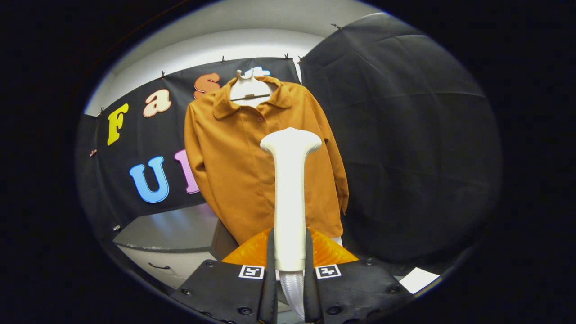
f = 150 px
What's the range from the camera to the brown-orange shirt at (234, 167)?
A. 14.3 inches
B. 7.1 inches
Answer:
A
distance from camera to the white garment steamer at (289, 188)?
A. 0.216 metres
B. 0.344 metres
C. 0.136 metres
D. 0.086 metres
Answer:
C
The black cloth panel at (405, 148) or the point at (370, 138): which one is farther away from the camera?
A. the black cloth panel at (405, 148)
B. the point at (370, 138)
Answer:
B
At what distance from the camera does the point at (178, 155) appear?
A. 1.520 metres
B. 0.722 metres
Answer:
B
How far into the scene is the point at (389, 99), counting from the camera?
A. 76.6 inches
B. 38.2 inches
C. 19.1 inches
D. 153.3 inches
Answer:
C
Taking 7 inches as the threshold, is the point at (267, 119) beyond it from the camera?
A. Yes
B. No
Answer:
A
